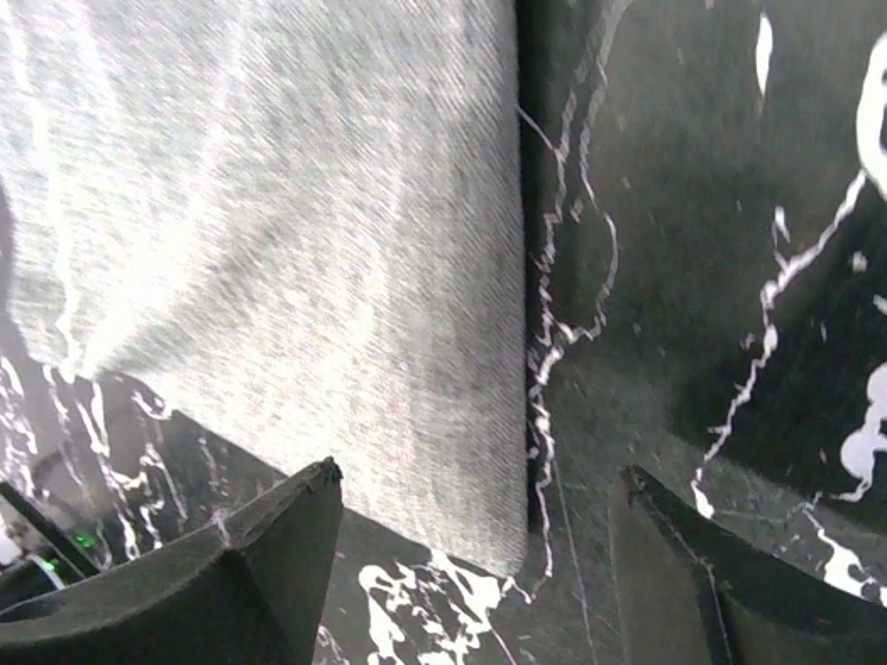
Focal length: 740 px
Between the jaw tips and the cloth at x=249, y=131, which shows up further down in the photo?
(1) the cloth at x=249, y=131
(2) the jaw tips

2

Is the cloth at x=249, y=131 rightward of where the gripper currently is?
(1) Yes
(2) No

2

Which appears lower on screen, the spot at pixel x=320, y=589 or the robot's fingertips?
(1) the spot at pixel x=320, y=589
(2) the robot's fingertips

1

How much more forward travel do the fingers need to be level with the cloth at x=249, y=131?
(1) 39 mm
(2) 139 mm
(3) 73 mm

3

